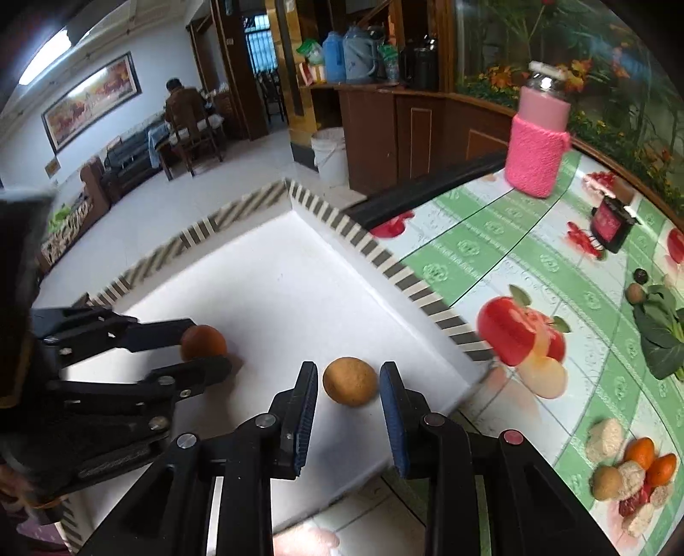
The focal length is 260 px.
The z-distance from the camera to the spot at [543, 280] is 7.4 inches.
Comparing the spot at [502, 163] with the spot at [364, 109], the nearer to the camera is the spot at [502, 163].
Taking depth into account, the spot at [364, 109] and the spot at [502, 163] are 44.9 inches apart.
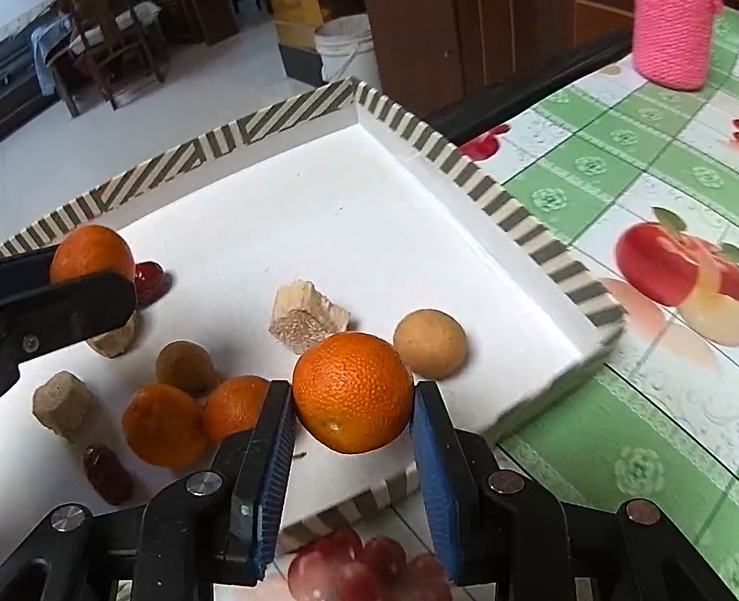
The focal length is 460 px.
The z-distance from the camera to the spot at [105, 205] is 9.3 inches.
Comparing the spot at [203, 265] with the spot at [473, 22], the nearer to the camera is the spot at [203, 265].
Taking depth into account, the spot at [422, 518] and the spot at [203, 265] are 6.6 inches apart.
